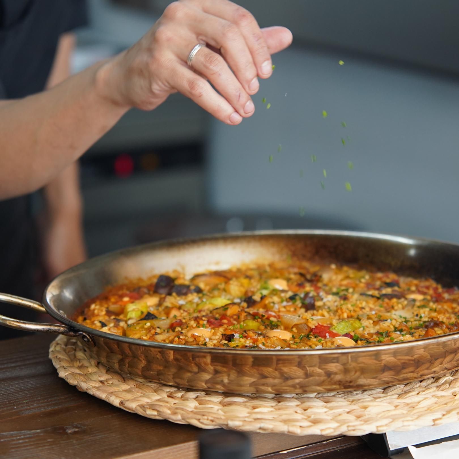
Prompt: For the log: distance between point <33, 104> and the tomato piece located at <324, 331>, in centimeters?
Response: 40.4 cm.

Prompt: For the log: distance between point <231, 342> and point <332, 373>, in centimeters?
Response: 11.7 cm.

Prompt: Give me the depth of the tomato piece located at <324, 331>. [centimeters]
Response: 82.6 cm.

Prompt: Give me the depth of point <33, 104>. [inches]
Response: 38.8 in.

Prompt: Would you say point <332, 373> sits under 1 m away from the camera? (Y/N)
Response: Y.

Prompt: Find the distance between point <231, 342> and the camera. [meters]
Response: 0.803 m.

